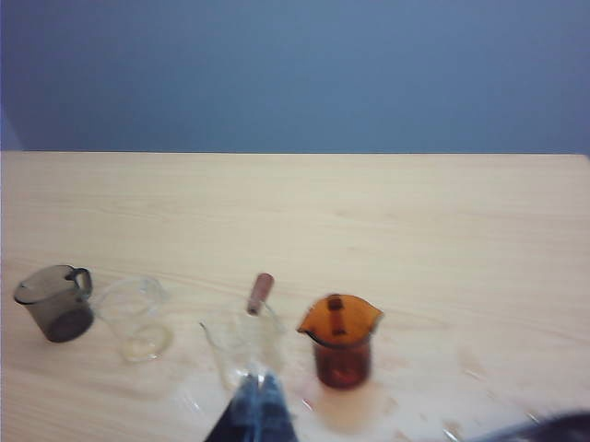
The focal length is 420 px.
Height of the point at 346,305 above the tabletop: 5 centimeters
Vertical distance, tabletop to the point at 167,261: 0 centimeters
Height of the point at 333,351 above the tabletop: 5 centimeters
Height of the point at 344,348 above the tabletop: 6 centimeters
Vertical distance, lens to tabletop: 32 centimeters
